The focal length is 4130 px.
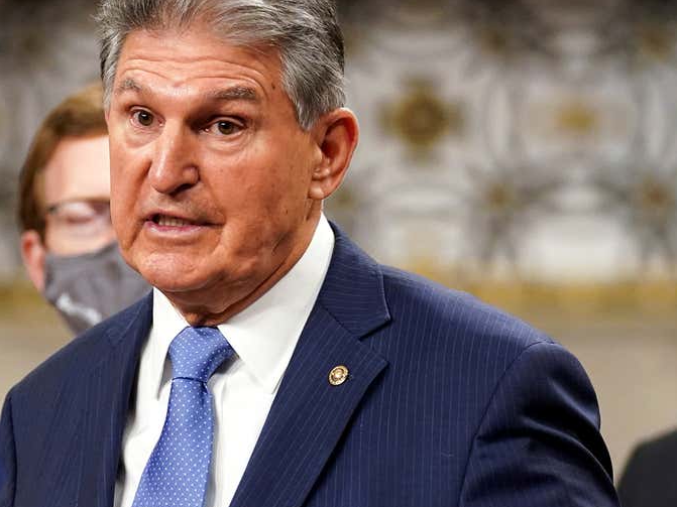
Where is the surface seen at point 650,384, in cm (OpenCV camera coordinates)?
(104, 44, 1383)

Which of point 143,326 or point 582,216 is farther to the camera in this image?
point 582,216

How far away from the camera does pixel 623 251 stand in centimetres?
1422

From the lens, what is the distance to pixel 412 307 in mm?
5064

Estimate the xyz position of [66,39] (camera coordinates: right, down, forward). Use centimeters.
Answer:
(-94, -74, 1426)

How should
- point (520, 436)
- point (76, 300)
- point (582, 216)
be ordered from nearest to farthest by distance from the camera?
point (520, 436)
point (76, 300)
point (582, 216)

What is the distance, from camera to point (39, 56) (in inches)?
560

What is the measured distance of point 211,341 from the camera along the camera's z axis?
5.13 m

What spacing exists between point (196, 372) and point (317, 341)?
0.59ft

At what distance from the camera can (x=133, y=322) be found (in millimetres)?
5454

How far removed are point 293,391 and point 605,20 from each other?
9495mm

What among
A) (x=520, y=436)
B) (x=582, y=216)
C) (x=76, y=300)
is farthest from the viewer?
(x=582, y=216)

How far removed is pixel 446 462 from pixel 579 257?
31.1 feet

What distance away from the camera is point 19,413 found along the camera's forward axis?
220 inches

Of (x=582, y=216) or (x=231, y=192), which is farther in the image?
(x=582, y=216)

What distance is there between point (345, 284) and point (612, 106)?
915 cm

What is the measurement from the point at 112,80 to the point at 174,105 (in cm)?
22

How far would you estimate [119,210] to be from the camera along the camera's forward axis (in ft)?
16.4

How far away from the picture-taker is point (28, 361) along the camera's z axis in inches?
530

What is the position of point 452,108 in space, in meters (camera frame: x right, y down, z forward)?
(0.39, -0.50, 14.32)

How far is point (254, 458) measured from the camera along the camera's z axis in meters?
4.85

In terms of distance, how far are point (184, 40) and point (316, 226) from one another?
0.44m
